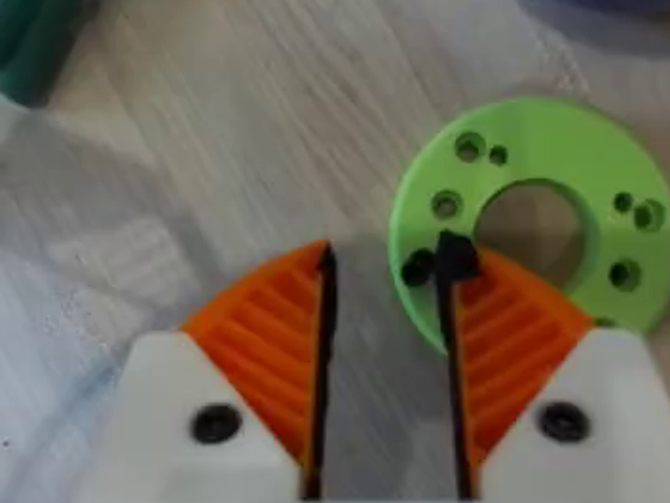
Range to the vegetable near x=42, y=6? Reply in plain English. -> The camera is 225 millimeters from the vegetable near x=42, y=6.
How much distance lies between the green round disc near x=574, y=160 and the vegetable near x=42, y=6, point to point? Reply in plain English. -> Straight line: 173 millimeters.
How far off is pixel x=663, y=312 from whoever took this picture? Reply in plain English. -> I'd say 222 millimeters.
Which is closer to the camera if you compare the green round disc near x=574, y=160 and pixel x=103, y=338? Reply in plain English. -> The green round disc near x=574, y=160, it seems.
